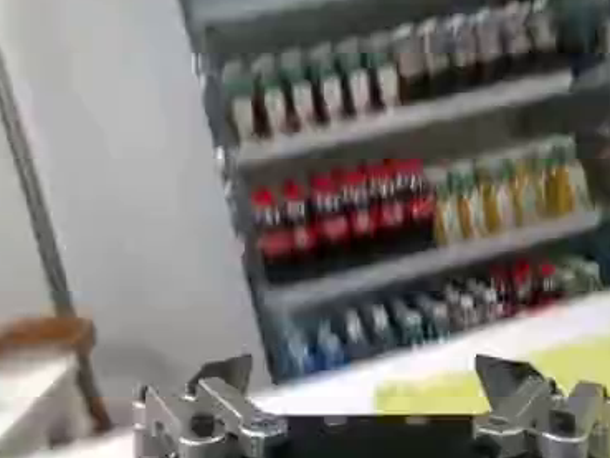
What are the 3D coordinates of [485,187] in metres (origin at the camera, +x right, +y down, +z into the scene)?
(0.458, -0.105, 1.364)

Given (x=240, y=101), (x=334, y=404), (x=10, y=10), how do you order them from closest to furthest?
(x=334, y=404) → (x=240, y=101) → (x=10, y=10)

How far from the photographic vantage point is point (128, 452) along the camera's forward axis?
53.5 centimetres

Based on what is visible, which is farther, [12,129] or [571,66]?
[12,129]

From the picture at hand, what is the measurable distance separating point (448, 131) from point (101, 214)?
1.147 m

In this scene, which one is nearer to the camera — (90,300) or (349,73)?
(349,73)

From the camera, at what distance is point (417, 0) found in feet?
4.930

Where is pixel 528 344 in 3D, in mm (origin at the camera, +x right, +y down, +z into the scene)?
(229, 118, 545)

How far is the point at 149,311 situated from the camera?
73.18 inches

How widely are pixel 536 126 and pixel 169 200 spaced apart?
117.7cm

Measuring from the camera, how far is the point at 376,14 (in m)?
1.555

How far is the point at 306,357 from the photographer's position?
4.360 ft

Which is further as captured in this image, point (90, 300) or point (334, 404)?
point (90, 300)

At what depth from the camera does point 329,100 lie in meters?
1.309

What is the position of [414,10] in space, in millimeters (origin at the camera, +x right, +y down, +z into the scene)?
(320, -636, 1577)

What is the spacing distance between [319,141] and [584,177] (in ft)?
2.325

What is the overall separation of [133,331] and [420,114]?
1.195 metres

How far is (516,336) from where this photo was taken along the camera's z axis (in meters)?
0.570

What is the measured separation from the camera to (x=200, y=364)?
1.892 metres

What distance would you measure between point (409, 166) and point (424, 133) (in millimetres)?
350

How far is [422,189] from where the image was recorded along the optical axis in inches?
52.99

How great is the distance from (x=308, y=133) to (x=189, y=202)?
2.196ft

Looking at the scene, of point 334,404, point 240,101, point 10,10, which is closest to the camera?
point 334,404
